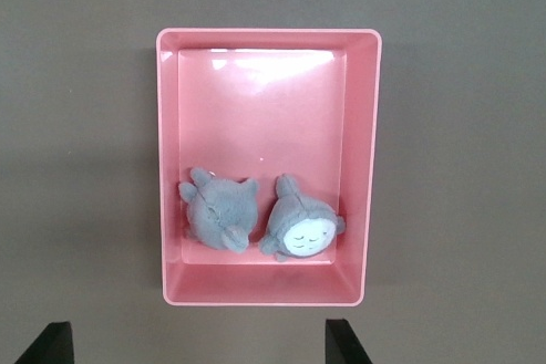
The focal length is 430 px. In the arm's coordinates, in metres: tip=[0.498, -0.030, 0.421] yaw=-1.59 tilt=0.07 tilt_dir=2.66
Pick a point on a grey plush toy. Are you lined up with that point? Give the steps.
Grey plush toy: at (220, 204)
Going straight down, the gripper lands at: (226, 159)
Gap right in the image ~ -0.006 m
Gap up in the image ~ -0.046 m
Image right, in the arm's axes = (cos(yaw), sin(yaw)) = (cos(-1.59), sin(-1.59)) = (-0.019, -1.000)
Image up, in the arm's axes = (-sin(yaw), cos(yaw)) = (1.000, -0.019)
Move = gap right * image right + gap up * image up = -0.006 * (-0.019, -1.000) + (-0.046) * (1.000, -0.019) = (-0.046, 0.007) m
New position = tip + move = (0.498, -0.030) + (-0.046, 0.007) = (0.452, -0.023) m
Distance to move = sqrt((-0.046)**2 + 0.007**2) = 0.047 m
Lined up (within 0.02 m)? 0.047 >= 0.02, so no
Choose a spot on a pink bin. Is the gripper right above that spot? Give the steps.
Pink bin: at (260, 104)
Going straight down, the gripper lands at: (226, 159)
Gap right in the image ~ 0.047 m
Gap up in the image ~ 0.073 m
Image right, in the arm's axes = (cos(yaw), sin(yaw)) = (cos(-1.59), sin(-1.59)) = (-0.019, -1.000)
Image up, in the arm's axes = (-sin(yaw), cos(yaw)) = (1.000, -0.019)
Move = gap right * image right + gap up * image up = 0.047 * (-0.019, -1.000) + 0.073 * (1.000, -0.019) = (0.072, -0.048) m
New position = tip + move = (0.498, -0.030) + (0.072, -0.048) = (0.570, -0.078) m
Distance to move = sqrt(0.072**2 + (-0.048)**2) = 0.087 m
Lined up (within 0.02 m)? 0.087 >= 0.02, so no
